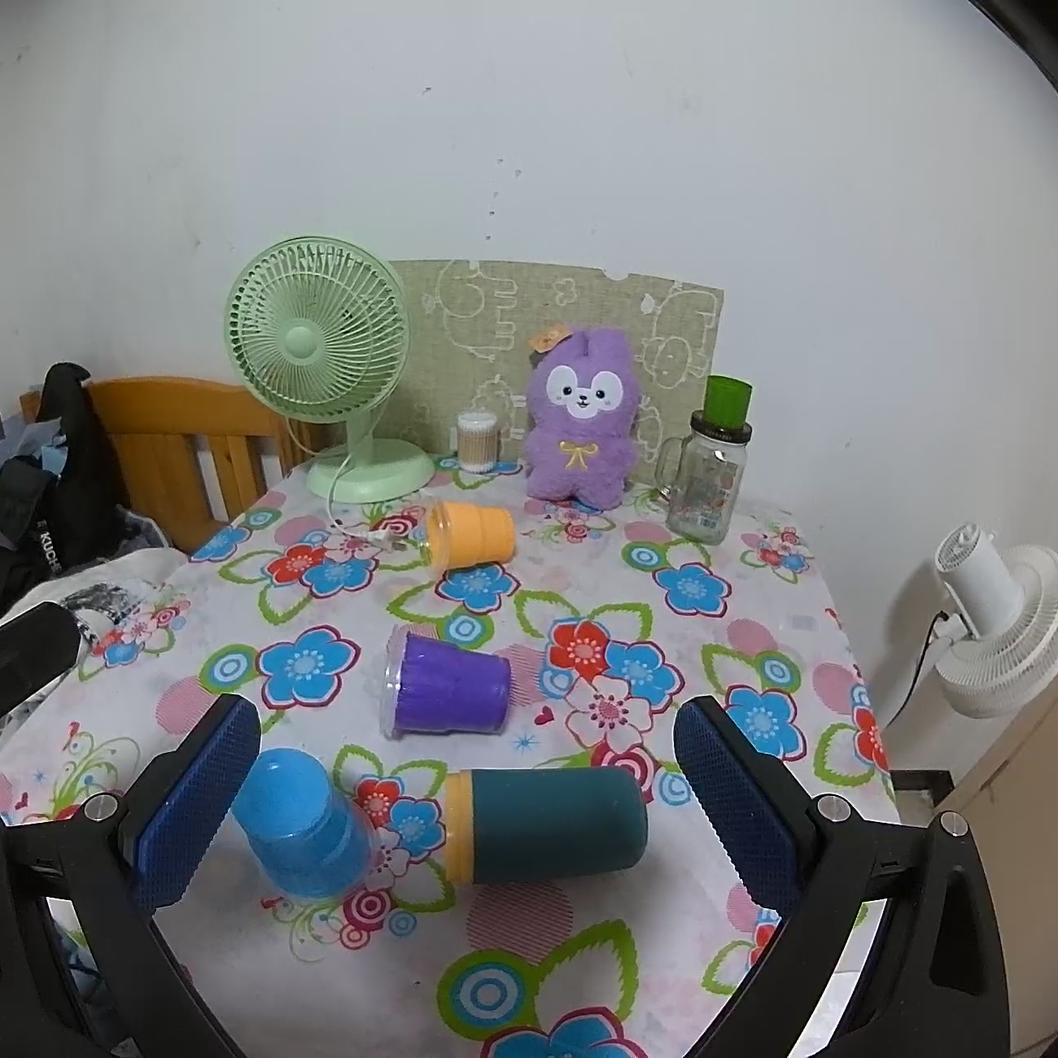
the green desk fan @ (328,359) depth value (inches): 19
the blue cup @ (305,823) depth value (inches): 8
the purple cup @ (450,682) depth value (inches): 12
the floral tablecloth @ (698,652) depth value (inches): 16
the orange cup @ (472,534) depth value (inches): 18
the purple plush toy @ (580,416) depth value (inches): 22
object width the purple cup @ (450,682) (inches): 3
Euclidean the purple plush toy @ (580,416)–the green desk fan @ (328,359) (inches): 11
